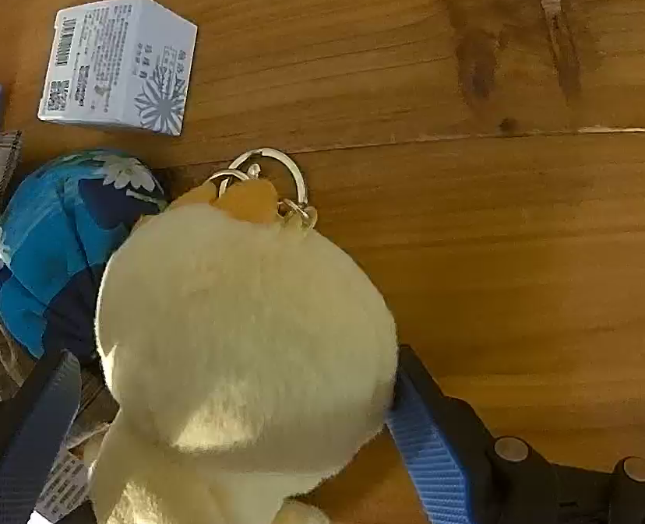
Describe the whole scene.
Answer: A pale yellow plush keychain sits between the dark and blue fingers of a gripper, above a brown wooden surface. To its left is a rounded blue fabric item with a floral pattern. A small printed carton lies near the top left.
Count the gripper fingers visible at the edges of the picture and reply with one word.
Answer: Two
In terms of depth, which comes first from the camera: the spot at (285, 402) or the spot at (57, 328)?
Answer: spot at (285, 402)
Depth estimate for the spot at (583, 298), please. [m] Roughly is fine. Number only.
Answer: 0.12
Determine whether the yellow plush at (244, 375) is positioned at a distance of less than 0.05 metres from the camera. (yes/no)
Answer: No
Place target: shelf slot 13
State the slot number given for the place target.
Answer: Slot 13
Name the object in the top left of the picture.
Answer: It is a small white box with printed text and a barcode.
